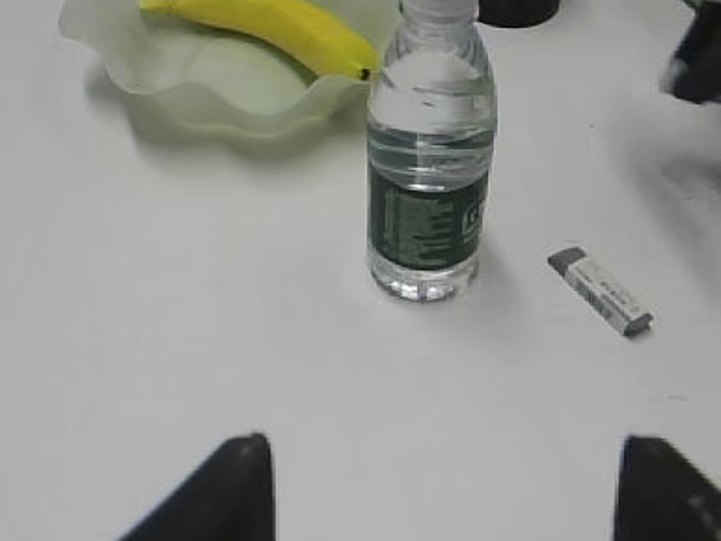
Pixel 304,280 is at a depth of 47.7 centimetres.
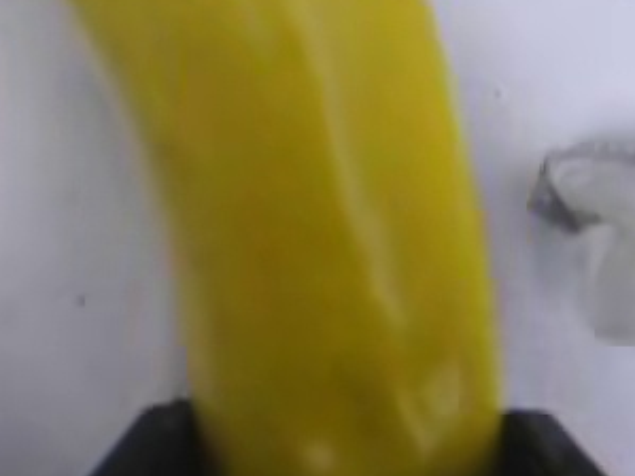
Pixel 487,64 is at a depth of 18.1 centimetres.
